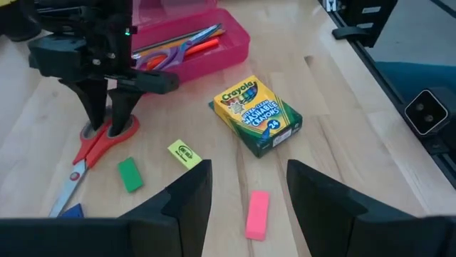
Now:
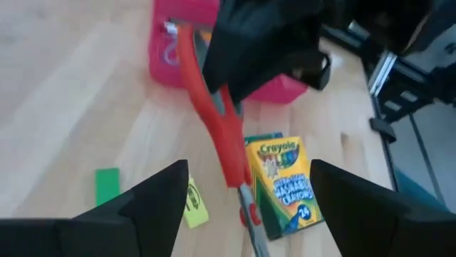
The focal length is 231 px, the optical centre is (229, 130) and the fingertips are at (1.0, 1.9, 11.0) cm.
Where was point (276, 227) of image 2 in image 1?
[252, 143]
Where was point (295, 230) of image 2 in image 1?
[268, 140]
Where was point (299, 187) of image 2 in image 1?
[265, 109]
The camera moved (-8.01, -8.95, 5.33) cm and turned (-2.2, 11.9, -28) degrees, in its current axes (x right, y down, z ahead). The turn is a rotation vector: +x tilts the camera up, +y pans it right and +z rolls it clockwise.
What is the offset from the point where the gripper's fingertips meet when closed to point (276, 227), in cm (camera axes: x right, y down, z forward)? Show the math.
Match in image 1: (252, 143)
Lens distortion: small
Without the rotation = (252, 143) rotated by (2.2, -11.9, 28) degrees = (199, 132)
Disparity in y = 132 - 227 = -95 px
Pixels from centre = 132 - 130 = 2 px
Depth = (focal length · move down - pixels from centre · move ahead) / disparity = (231 · (-8.95) - 2 · 5.33) / (-95) = (-2067.45 - 10.66) / (-95) = -2078.11 / (-95) = 21.9 cm
Right of the camera = (x - centre x) · depth / focal length = (276 - 229) · 21.9 / 231 = 4.5 cm
Down from the camera = (y - centre y) · depth / focal length = (227 - 130) · 21.9 / 231 = 9.2 cm
From the fingertips = (right, down, depth) - fingertips = (4.5, 9.2, 21.9) - (1.0, 1.9, 11.0) = (3.5, 7.3, 10.9) cm
Would the fingertips close on that exact spot? no
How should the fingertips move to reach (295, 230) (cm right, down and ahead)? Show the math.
Match in image 1: (268, 140)
Lens distortion: small
Without the rotation = (268, 140) rotated by (2.2, -11.9, 28) degrees = (214, 137)
Disparity in y = 137 - 230 = -93 px
Pixels from centre = 137 - 130 = 7 px
Depth = (focal length · move down - pixels from centre · move ahead) / disparity = (231 · (-8.95) - 7 · 5.33) / (-93) = (-2067.45 - 37.31) / (-93) = -2104.76 / (-93) = 22.6 cm
Right of the camera = (x - centre x) · depth / focal length = (295 - 229) · 22.6 / 231 = 6.5 cm
Down from the camera = (y - centre y) · depth / focal length = (230 - 130) · 22.6 / 231 = 9.8 cm
From the fingertips = (right, down, depth) - fingertips = (6.5, 9.8, 22.6) - (1.0, 1.9, 11.0) = (5.5, 7.9, 11.6) cm
Would the fingertips close on that exact spot? no
